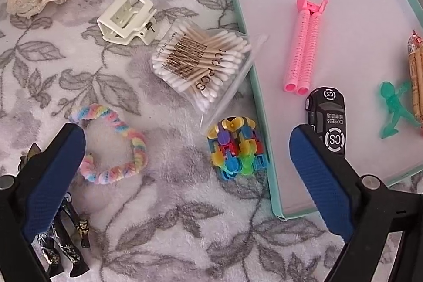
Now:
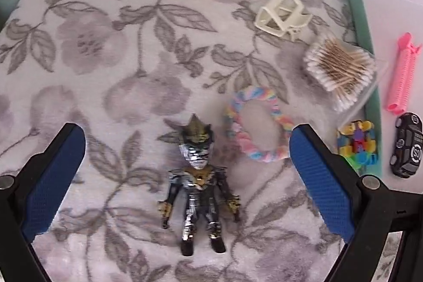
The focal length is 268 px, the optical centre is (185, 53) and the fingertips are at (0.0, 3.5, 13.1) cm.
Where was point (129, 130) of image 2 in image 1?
out of view
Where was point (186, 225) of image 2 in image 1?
[41, 249]
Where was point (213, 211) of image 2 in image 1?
[57, 236]
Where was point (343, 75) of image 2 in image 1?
[196, 69]
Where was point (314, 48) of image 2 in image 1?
[160, 47]
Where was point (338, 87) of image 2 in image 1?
[192, 84]
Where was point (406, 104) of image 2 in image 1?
[309, 80]
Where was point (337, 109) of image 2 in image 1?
[199, 110]
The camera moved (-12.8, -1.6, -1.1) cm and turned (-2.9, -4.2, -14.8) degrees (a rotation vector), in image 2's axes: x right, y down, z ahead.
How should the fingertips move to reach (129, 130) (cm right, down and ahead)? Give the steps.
Match in image 1: out of view, so can't triangulate
Estimated depth ≈ 20.6 cm
Right of the camera ≈ -4.5 cm
Down from the camera ≈ 6.2 cm
From the fingertips = (right, down, depth) − fingertips = (-4.5, 6.2, 20.6) − (0.0, 3.5, 13.1) = (-4.5, 2.7, 7.5) cm
Between the fingers? no
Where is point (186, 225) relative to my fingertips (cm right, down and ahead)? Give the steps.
Match in image 1: (41, 249)
Lens distortion: too large to triangulate
Estimated depth ≈ 16.0 cm
Right of the camera ≈ 0.1 cm
Down from the camera ≈ 12.1 cm
From the fingertips = (right, down, depth) − fingertips = (0.1, 12.1, 16.0) − (0.0, 3.5, 13.1) = (0.1, 8.6, 2.9) cm
Between the fingers? no
